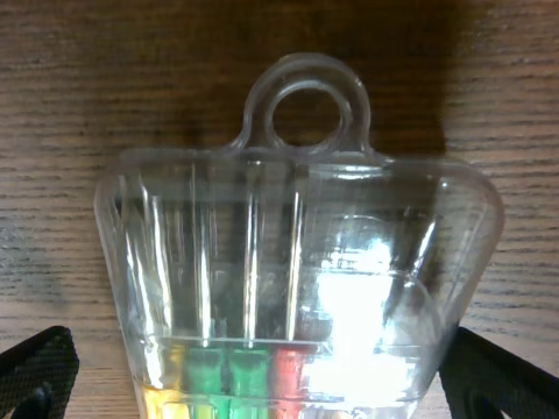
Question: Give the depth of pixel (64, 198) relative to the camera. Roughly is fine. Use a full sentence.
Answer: The distance between the lens and pixel (64, 198) is 0.08 meters.

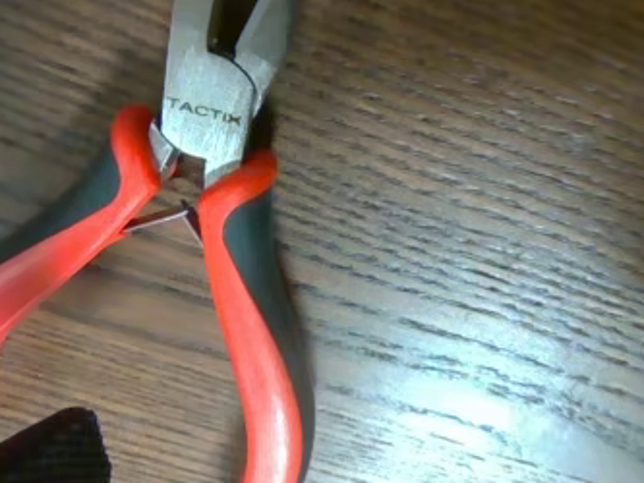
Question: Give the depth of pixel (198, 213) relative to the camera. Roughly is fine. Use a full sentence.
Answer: The distance between the lens and pixel (198, 213) is 0.10 meters.

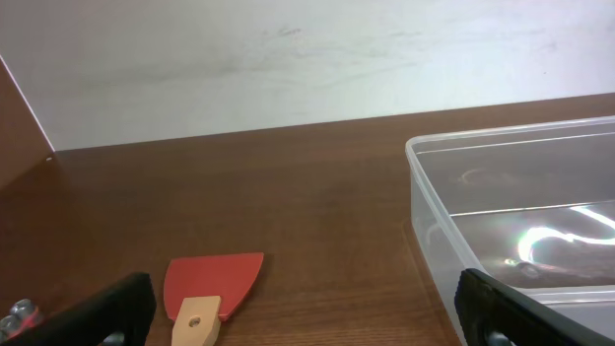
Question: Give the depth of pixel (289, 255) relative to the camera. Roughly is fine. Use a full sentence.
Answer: The distance between the lens and pixel (289, 255) is 0.34 meters.

